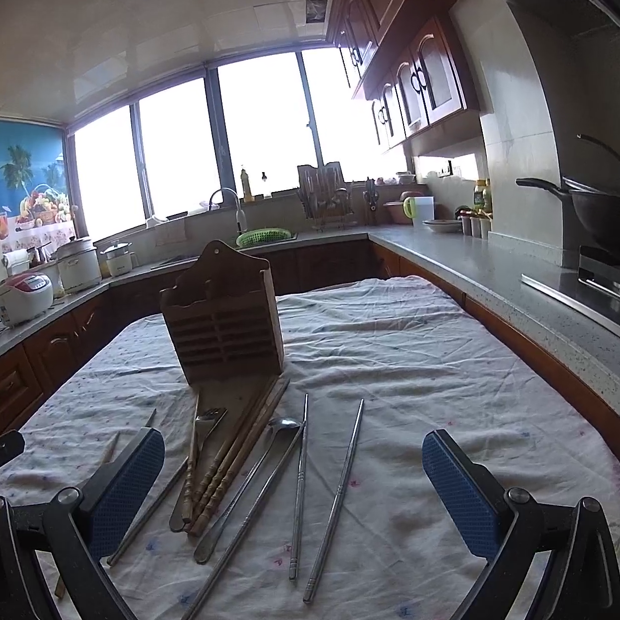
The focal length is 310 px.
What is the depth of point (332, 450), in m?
0.266
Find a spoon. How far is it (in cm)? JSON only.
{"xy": [281, 427], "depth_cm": 30.0}
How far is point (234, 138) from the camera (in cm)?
179.8
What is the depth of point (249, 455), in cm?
27.7
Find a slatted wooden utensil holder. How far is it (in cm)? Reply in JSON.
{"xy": [220, 312], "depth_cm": 38.1}
